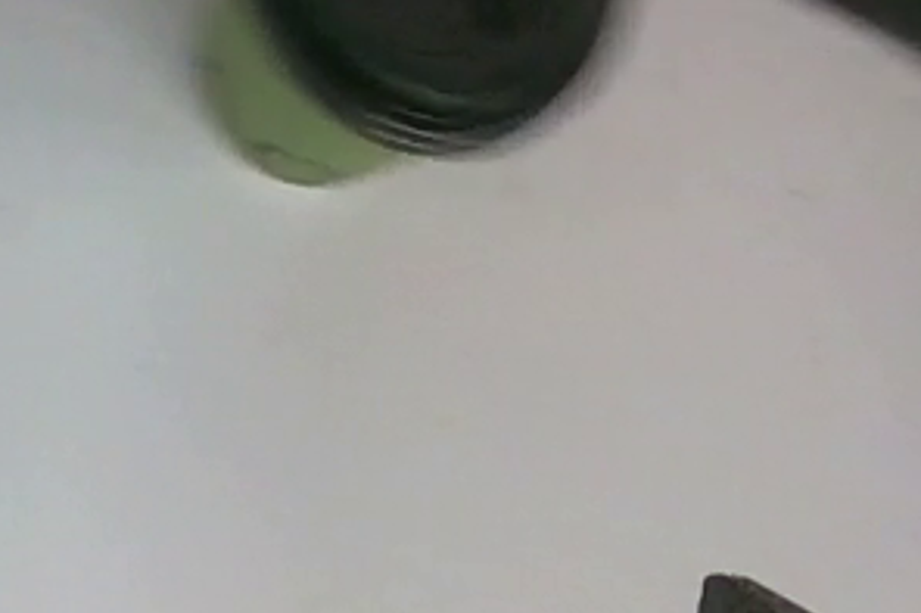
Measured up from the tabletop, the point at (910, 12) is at 0.130 m.
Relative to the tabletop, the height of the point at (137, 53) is 0.000 m.
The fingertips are 0.221 m off the tabletop.
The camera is 0.364 m above the tabletop.
